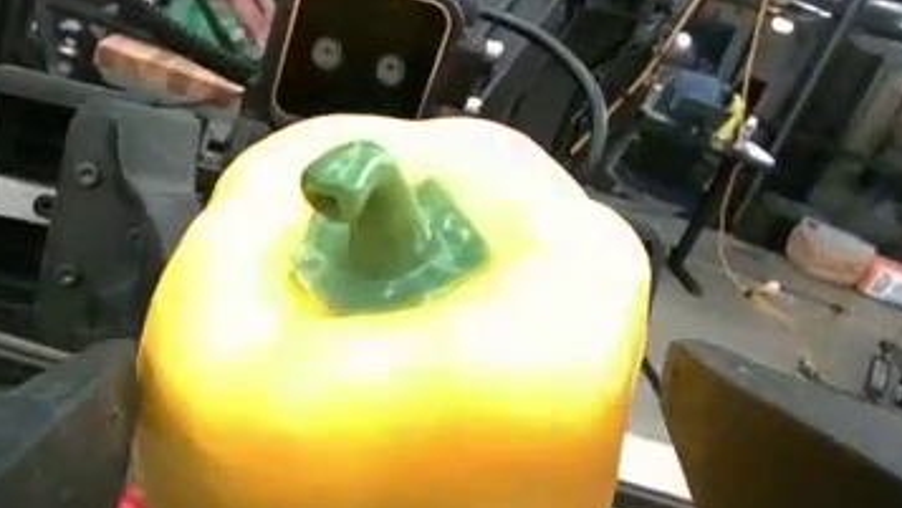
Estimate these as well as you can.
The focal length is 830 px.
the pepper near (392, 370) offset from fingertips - left by 0 cm; up by 1 cm; back by 1 cm
